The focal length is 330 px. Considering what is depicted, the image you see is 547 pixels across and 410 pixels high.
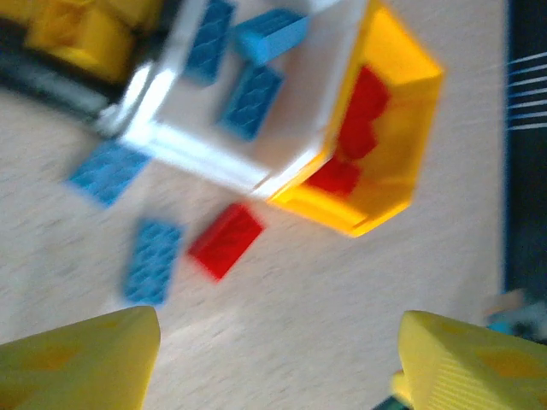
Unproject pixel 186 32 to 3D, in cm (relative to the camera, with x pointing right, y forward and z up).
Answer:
(-4.9, 18.6, 9.7)

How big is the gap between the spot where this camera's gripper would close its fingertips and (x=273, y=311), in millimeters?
248

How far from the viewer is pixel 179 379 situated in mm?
284

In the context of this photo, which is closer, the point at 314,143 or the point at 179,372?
the point at 314,143

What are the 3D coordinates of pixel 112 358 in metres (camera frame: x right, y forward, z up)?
(-0.034, 0.069, -0.032)

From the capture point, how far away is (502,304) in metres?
0.190

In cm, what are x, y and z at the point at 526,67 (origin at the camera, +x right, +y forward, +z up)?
(41.8, 54.5, 22.8)

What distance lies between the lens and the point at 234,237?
276 millimetres

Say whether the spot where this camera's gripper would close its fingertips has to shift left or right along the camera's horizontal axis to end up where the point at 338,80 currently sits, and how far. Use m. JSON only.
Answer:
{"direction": "right", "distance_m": 0.047}

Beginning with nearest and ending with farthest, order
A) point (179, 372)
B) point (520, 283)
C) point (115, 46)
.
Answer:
point (115, 46) < point (179, 372) < point (520, 283)

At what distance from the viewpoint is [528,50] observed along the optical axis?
0.538 m

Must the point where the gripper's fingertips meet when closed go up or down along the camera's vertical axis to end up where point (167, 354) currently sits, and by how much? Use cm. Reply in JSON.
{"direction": "down", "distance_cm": 9.1}

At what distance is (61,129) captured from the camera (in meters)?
0.222

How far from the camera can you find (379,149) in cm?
34.3

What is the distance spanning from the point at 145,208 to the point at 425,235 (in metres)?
0.372

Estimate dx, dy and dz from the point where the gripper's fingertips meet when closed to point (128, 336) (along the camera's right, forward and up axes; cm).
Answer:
(-3.5, -1.7, 0.4)

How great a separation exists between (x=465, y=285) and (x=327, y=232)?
0.321 meters

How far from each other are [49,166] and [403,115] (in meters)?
0.311

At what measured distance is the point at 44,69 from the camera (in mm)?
178

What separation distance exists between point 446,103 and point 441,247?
0.205 meters

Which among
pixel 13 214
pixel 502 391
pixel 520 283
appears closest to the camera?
pixel 502 391

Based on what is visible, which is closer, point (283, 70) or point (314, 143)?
point (314, 143)

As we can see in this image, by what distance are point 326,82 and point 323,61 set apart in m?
0.023

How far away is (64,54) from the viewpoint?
180 millimetres

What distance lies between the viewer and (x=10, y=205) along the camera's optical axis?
21.1 centimetres

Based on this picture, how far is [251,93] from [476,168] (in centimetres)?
42.0

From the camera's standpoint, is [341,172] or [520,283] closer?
[341,172]
